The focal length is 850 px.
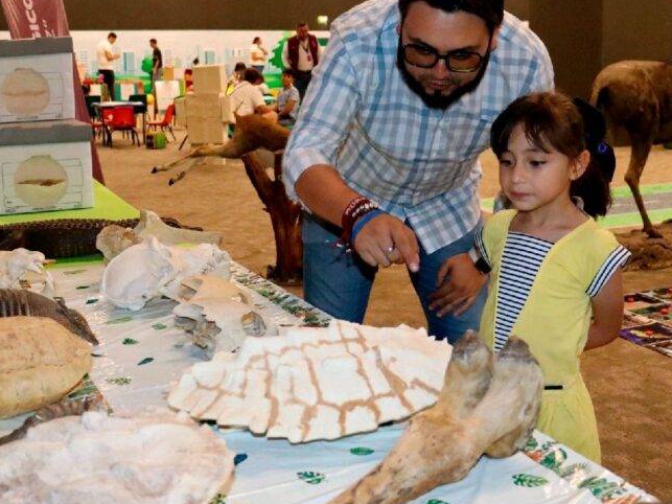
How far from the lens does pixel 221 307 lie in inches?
60.9

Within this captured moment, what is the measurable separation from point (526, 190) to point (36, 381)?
974 mm

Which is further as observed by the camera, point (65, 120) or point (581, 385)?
point (65, 120)

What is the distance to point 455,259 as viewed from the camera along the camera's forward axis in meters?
1.95

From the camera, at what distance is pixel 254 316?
1535mm

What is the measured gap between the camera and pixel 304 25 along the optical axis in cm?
1141

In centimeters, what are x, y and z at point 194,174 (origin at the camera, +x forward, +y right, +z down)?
(956, -159, -88)

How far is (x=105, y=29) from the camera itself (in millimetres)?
16648

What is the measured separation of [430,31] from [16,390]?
0.96 metres

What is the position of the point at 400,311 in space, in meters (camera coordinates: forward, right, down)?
(4.41, 0.33, 0.31)

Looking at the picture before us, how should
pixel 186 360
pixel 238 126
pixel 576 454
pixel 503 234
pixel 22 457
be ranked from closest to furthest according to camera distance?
1. pixel 22 457
2. pixel 576 454
3. pixel 186 360
4. pixel 503 234
5. pixel 238 126

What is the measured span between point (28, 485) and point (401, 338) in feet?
2.08

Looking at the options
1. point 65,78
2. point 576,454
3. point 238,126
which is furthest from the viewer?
point 238,126

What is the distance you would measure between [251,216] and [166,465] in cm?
613

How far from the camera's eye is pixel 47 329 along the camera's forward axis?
4.48 feet

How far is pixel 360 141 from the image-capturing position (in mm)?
2102

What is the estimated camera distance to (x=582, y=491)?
1.11m

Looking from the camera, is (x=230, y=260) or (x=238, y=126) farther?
(x=238, y=126)

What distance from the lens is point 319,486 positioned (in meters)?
1.12

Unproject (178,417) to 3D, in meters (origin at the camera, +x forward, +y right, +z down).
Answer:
(1.04, -0.19, 0.20)

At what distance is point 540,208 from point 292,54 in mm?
9934

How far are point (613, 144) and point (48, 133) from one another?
8151 mm

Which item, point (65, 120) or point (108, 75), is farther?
point (108, 75)
